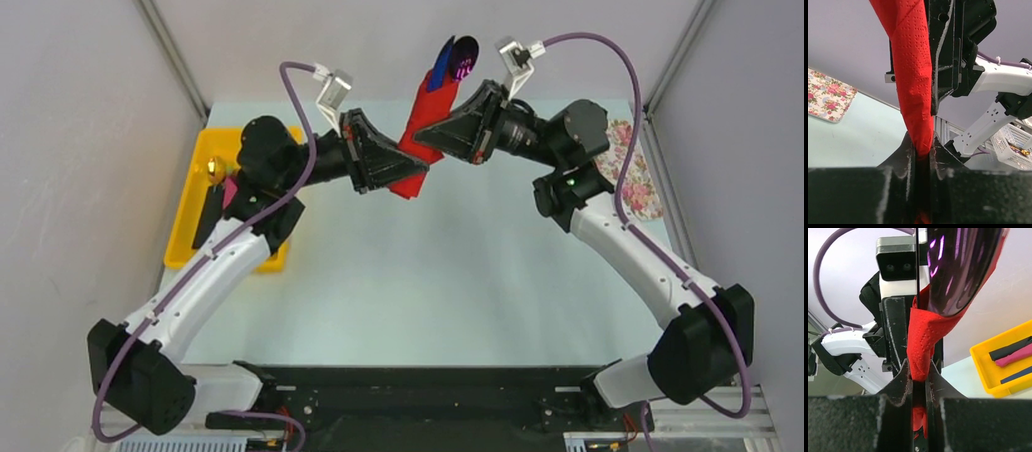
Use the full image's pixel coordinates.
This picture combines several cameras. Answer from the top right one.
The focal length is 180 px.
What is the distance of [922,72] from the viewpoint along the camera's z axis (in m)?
0.09

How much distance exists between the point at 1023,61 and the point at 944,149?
41.3 cm

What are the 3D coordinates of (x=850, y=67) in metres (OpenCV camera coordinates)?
(-0.303, -0.195, 0.805)

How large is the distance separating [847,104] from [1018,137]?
0.98 metres

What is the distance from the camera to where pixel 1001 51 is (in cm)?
69.9

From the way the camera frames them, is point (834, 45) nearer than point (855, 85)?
Yes

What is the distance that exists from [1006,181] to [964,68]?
260mm

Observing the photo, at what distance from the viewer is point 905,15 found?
8.7cm

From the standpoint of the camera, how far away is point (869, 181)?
0.107ft

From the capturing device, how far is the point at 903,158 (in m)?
0.09

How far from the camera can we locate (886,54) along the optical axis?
75.7 centimetres

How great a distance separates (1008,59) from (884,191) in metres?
0.80

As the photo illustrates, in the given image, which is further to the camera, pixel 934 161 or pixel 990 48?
pixel 990 48

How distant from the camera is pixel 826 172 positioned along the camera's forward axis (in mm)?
34

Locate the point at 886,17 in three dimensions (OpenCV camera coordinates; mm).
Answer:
(-16, -45, 88)

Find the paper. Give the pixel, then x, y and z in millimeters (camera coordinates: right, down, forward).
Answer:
[912,70], at (-4, -20, 89)

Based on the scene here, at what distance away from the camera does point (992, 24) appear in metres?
0.25

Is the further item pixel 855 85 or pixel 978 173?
pixel 855 85
